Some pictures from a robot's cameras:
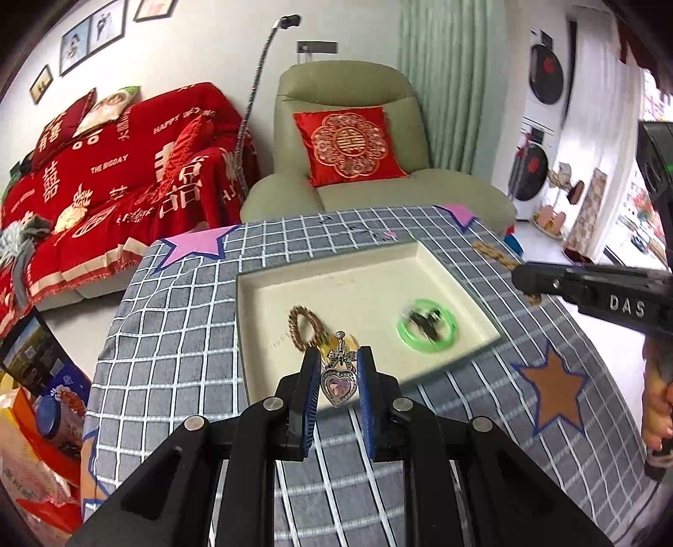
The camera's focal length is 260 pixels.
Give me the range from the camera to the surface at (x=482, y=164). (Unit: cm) roughly 95.1cm
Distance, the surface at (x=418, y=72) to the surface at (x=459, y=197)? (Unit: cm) roughly 91.5cm
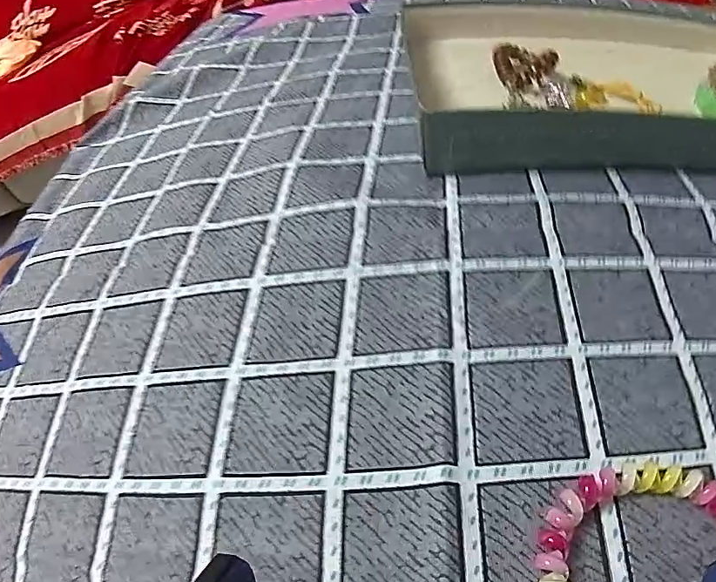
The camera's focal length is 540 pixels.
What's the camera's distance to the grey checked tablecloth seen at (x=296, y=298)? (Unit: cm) roughly 20.0cm
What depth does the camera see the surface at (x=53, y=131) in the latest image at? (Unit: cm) roughly 103.0cm
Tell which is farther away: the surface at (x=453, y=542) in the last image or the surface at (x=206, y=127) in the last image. the surface at (x=206, y=127) in the last image
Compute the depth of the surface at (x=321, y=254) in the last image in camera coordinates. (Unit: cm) roughly 21.4cm
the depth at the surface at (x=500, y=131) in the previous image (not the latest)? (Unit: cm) roughly 82.0cm
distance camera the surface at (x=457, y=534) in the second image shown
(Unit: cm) roughly 12.7cm
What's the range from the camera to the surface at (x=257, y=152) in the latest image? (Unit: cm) roughly 28.6cm
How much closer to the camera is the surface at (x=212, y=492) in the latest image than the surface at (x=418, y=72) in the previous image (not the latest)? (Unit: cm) 88.6cm
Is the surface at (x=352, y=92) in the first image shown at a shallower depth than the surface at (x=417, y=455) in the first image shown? no
